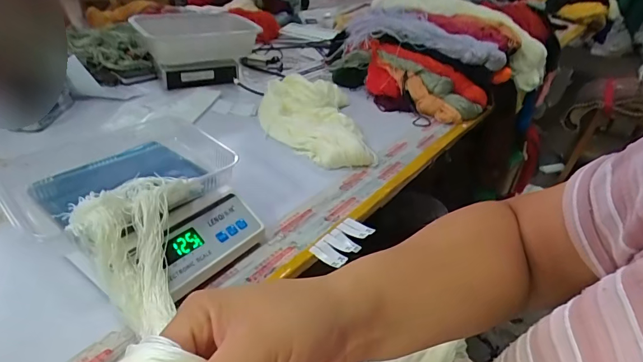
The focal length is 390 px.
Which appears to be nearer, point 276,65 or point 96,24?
point 276,65

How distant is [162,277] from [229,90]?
25.88 inches

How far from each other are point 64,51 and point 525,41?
111.6 cm

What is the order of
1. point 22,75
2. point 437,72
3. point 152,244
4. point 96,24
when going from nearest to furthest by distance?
point 152,244 → point 22,75 → point 437,72 → point 96,24

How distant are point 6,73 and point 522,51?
1168 mm

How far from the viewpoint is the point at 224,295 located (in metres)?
0.206

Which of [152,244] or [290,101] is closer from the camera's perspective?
[152,244]

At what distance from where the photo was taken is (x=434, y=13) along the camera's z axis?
1.082 metres

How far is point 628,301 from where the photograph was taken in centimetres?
20.1

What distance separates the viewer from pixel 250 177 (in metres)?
0.704

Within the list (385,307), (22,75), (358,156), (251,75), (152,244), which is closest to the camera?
(385,307)

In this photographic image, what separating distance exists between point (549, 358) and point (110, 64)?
3.555ft

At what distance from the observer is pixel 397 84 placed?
97.1 cm

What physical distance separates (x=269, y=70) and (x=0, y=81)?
2.010ft

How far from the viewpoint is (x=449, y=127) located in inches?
34.98

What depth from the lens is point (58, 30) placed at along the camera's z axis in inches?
38.13

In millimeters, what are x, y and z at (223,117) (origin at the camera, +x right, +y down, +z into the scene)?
(-211, -137, 853)

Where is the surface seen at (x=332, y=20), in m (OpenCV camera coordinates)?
(0.042, -0.584, 1.436)

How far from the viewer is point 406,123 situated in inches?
35.51

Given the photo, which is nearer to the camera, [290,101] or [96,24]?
[290,101]

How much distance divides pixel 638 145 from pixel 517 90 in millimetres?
962

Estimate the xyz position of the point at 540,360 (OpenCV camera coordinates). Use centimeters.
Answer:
(13.3, 10.9, 24.1)

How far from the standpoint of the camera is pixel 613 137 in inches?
70.88
